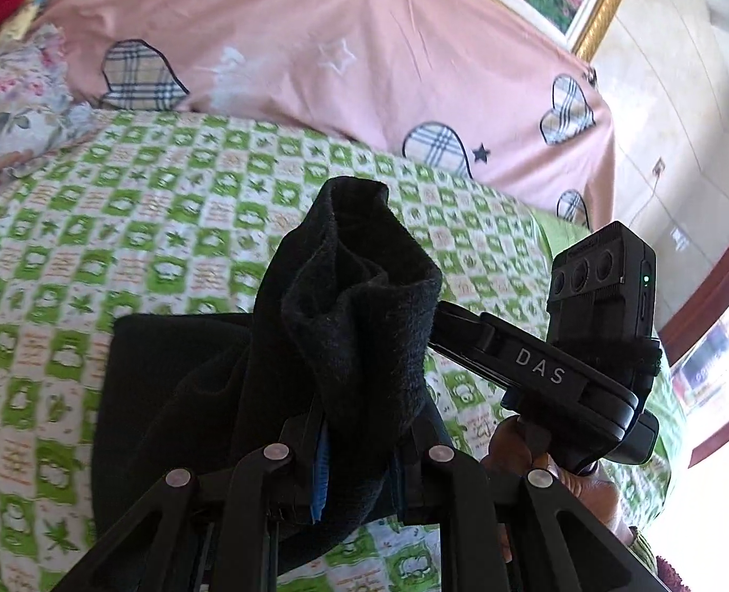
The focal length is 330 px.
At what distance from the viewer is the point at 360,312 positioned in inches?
3.58

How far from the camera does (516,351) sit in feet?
0.370

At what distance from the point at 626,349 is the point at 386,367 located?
0.113 m

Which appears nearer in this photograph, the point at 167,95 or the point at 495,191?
the point at 167,95

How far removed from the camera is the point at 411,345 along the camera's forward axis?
0.090 meters

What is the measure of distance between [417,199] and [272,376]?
0.462 meters

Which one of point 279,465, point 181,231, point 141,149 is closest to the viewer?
point 279,465

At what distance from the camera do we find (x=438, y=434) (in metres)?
0.094

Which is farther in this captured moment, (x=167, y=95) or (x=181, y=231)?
(x=167, y=95)

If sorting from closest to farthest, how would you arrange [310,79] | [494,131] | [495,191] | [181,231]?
[181,231], [310,79], [494,131], [495,191]

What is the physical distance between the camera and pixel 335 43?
0.384 meters

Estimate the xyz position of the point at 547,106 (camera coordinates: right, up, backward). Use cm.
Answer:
(42.2, 43.9, -56.9)

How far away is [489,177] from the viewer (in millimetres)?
647

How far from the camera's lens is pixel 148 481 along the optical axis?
13.5 centimetres

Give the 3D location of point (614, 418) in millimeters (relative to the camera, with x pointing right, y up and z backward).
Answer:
(100, -48, -95)

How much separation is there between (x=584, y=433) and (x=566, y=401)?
0.093 feet

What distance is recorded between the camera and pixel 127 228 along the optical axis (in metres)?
0.268

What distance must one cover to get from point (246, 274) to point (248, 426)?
0.709ft

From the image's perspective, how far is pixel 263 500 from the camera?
6.0 cm

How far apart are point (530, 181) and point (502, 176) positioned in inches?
3.73

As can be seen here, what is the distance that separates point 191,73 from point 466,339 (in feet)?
1.685

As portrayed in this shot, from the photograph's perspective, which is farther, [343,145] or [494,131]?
[494,131]

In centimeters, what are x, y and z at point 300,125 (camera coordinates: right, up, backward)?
(-10.2, 27.5, -46.6)
